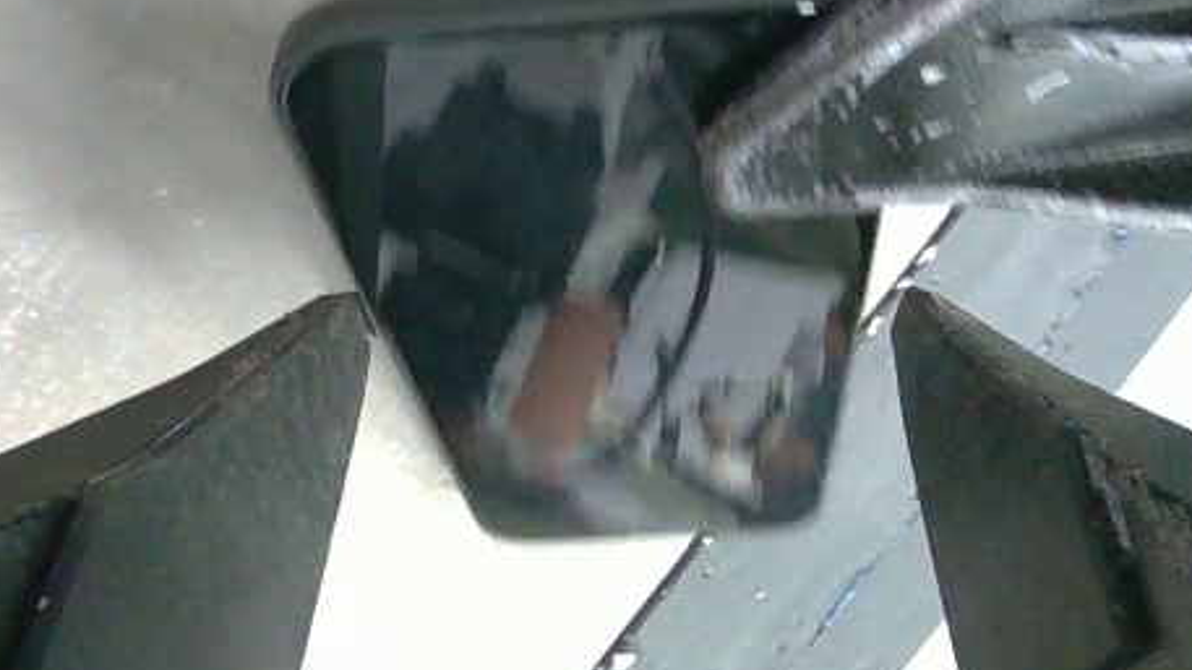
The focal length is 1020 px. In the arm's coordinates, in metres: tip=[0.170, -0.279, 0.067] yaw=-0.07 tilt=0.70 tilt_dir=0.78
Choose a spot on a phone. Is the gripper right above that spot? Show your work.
Phone: pixel (624, 355)
Going straight down, the gripper lands at: (625, 320)
Gap right in the picture ≈ 0.000 m
Gap up in the picture ≈ -0.007 m
Picture right, in the arm's axes = (cos(yaw), sin(yaw)) = (cos(-0.07), sin(-0.07)) = (0.998, -0.070)
Picture up, in the arm's axes = (-sin(yaw), cos(yaw)) = (0.070, 0.998)
Move = gap right · picture right + gap up · picture up = 0.000 · (0.998, -0.070) + (-0.007) · (0.070, 0.998) = (0.000, -0.007) m
Goal = tip + move = (0.170, -0.279) + (0.000, -0.007) = (0.170, -0.286) m
Distance to move = √(0.000² + (-0.007)²) = 0.007 m
Lined up (within 0.02 m)? 0.007 < 0.02, so yes
